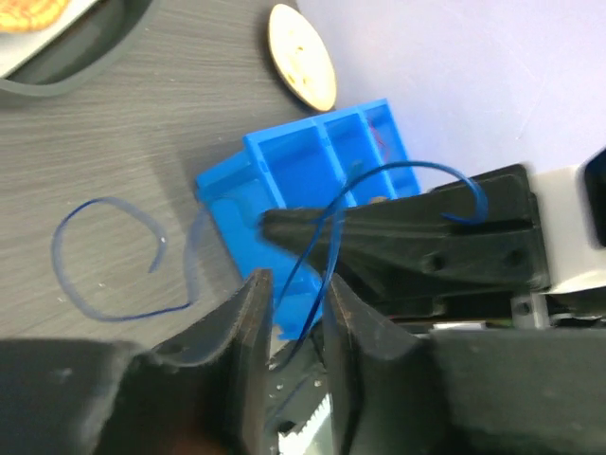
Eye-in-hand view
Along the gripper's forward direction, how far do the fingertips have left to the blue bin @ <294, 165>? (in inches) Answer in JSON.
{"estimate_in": 12.7}

